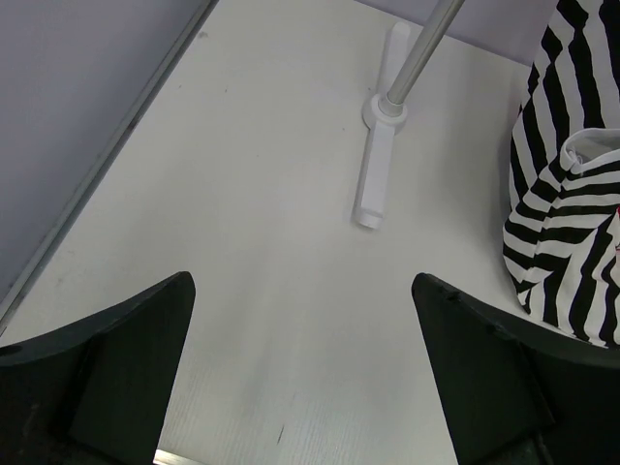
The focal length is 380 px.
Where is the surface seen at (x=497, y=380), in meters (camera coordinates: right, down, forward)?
(0.043, 0.034, 0.087)

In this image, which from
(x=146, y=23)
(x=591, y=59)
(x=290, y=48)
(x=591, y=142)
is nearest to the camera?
(x=591, y=142)

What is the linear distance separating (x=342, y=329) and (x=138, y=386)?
0.33 metres

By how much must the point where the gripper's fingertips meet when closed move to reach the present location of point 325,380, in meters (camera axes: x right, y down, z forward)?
(0.017, 0.129, 0.239)

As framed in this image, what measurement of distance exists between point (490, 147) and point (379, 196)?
0.735ft

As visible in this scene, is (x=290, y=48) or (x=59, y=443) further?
(x=290, y=48)

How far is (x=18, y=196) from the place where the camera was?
37.6cm

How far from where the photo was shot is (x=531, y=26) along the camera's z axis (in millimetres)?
604

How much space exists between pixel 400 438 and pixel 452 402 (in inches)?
12.14

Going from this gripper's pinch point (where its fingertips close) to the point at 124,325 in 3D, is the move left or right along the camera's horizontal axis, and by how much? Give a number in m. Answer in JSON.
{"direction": "left", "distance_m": 0.045}

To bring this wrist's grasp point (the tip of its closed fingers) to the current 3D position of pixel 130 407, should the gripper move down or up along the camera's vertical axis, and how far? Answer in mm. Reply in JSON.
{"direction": "down", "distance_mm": 25}

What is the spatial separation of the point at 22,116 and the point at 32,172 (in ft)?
0.20

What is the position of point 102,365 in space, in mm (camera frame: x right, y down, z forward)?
(-46, 29, 83)

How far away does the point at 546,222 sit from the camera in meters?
0.38

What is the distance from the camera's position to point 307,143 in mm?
503

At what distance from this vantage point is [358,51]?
0.59 meters

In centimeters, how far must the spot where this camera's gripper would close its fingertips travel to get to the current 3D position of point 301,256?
28.9

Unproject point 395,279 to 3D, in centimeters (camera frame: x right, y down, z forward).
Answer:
(10.0, 5.1, 44.7)

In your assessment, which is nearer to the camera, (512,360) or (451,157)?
(512,360)

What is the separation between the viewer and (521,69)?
649 mm

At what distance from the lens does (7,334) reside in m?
0.36

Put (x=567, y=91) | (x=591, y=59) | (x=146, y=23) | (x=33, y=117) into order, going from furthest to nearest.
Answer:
(x=146, y=23) > (x=567, y=91) > (x=591, y=59) > (x=33, y=117)

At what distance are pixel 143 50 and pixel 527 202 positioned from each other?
0.52 m

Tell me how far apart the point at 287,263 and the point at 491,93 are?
453mm

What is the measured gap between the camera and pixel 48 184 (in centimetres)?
41.1

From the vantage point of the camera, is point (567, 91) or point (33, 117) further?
point (567, 91)

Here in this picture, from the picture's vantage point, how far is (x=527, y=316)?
0.46 metres
